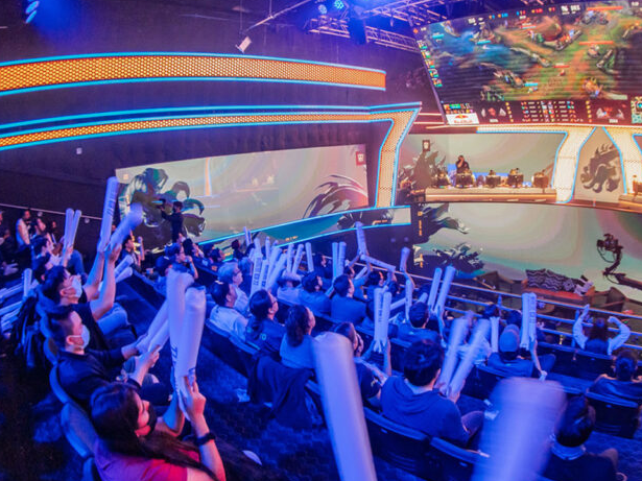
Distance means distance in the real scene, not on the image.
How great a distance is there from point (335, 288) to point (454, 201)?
7940mm

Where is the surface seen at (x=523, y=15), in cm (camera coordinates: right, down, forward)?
(332, -368, 761)

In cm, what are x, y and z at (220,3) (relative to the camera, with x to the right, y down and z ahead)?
(-178, -434, 918)

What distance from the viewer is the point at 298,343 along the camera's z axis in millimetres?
3151

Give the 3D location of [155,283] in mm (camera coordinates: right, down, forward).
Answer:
(-1713, 444, 5479)

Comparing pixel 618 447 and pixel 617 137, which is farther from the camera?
pixel 617 137

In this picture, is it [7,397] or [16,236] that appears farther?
[16,236]

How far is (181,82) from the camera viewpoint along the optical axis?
9.17 meters

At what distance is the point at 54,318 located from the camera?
251 cm

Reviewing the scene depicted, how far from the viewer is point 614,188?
9976 mm

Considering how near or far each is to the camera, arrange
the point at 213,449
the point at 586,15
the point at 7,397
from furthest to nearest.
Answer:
the point at 586,15 → the point at 7,397 → the point at 213,449

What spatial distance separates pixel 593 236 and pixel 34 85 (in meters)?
10.5

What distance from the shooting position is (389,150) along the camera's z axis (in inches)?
482

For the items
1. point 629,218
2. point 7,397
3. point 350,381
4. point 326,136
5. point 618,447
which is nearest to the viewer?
point 350,381

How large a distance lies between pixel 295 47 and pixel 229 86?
5.70 ft

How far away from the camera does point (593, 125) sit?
9.52 m

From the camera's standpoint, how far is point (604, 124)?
30.0 feet

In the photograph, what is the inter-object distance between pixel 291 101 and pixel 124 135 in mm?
3448

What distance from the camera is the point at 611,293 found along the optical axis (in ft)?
31.7

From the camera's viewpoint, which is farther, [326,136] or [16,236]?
[326,136]

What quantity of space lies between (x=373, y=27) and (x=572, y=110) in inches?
168

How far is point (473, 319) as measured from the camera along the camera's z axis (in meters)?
4.94

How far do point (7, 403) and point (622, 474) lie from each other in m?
3.92
